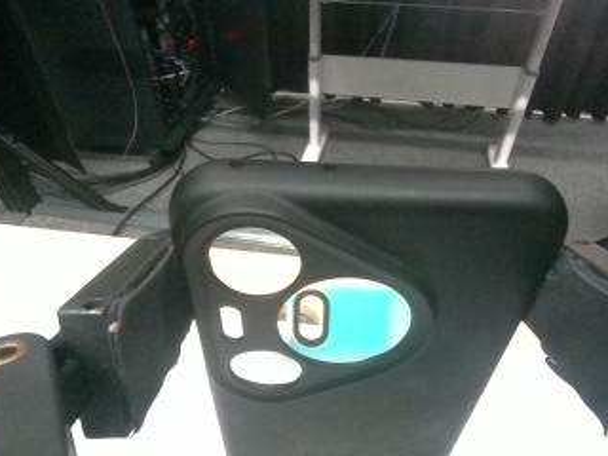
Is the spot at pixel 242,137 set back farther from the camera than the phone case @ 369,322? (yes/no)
Yes
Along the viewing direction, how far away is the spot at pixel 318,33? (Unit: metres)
1.423 m
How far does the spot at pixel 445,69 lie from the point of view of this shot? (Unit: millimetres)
1444 mm
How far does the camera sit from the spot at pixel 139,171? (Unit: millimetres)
1617 mm
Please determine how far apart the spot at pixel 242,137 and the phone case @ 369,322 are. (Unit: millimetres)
1830 mm
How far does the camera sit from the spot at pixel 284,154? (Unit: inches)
68.5 in
